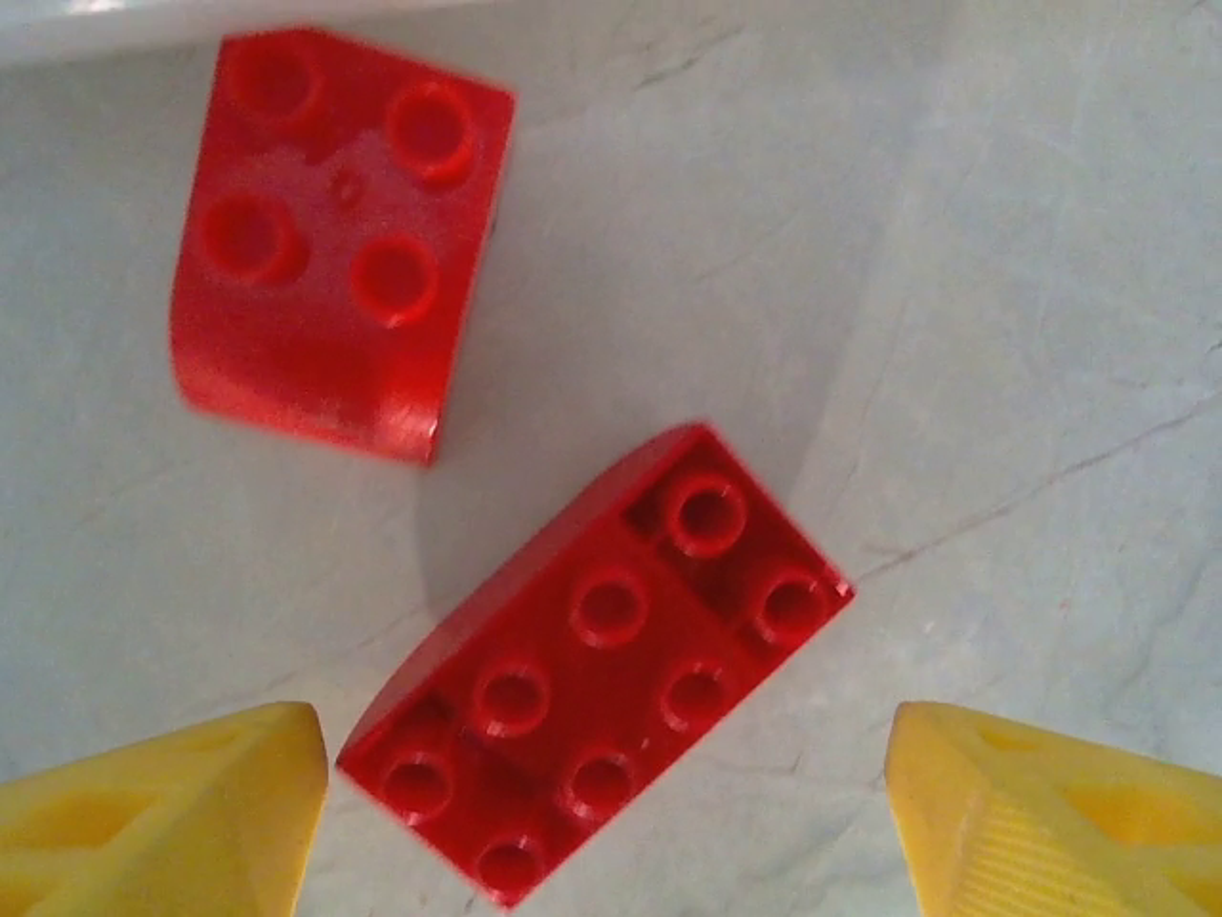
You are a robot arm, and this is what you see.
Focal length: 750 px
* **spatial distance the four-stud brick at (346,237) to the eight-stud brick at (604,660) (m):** 0.058
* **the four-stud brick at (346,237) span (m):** 0.046
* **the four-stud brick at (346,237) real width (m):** 0.031
